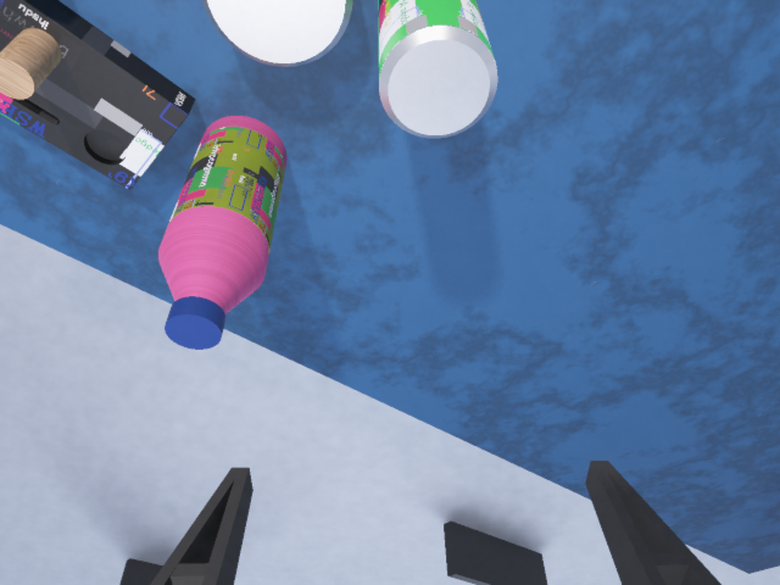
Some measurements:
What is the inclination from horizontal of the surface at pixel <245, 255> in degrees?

62

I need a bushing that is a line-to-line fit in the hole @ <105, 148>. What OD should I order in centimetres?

2.8

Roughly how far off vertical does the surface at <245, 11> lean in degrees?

90

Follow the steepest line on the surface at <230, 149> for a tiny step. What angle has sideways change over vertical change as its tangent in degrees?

0

